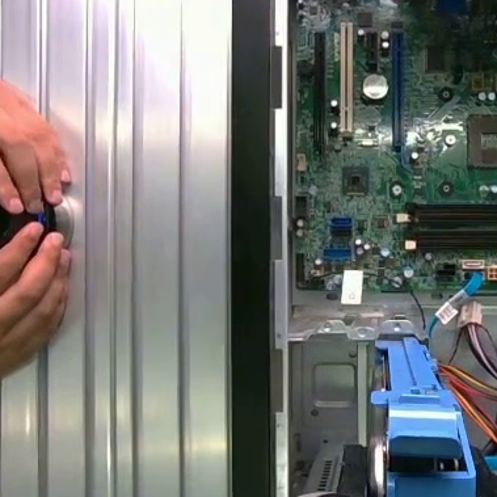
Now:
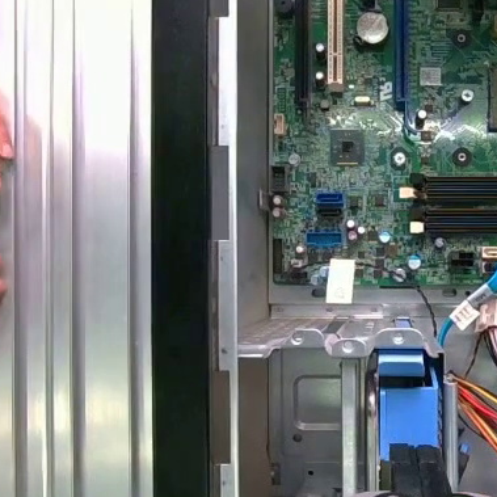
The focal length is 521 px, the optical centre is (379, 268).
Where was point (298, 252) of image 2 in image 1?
[316, 264]
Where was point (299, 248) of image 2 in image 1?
[317, 261]
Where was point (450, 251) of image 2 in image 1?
[437, 263]
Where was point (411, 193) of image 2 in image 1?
[406, 218]
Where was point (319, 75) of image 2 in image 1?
[333, 124]
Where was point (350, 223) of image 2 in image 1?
[358, 241]
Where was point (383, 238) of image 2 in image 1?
[384, 252]
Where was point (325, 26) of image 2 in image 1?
[338, 85]
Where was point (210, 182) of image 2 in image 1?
[270, 222]
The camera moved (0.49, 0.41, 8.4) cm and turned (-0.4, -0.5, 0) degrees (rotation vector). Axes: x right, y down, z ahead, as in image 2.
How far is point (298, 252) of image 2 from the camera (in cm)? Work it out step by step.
In image 1: (316, 264)
Lens distortion: small
Corrected for the turn = (316, 264) rotated by (0.4, 0.5, 0) degrees = (321, 260)
Disparity in x = 321 - 298 = 23 px
Pixels from centre = 321 - 379 = -58 px
Depth = (focal length * move right - pixels from centre * move ahead) / disparity = (521 * 0.49 - (-58) * 8.4) / 23 = (255.29 - (-487.2)) / 23 = 742.49 / 23 = 32.3 cm
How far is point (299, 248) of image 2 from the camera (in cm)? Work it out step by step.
In image 1: (317, 261)
Lens distortion: small
Corrected for the turn = (317, 261) rotated by (0.4, 0.5, 0) degrees = (322, 257)
Disparity in x = 322 - 299 = 23 px
Pixels from centre = 322 - 379 = -57 px
Depth = (focal length * move right - pixels from centre * move ahead) / disparity = (521 * 0.49 - (-57) * 8.4) / 23 = (255.29 - (-478.8)) / 23 = 734.09 / 23 = 31.9 cm
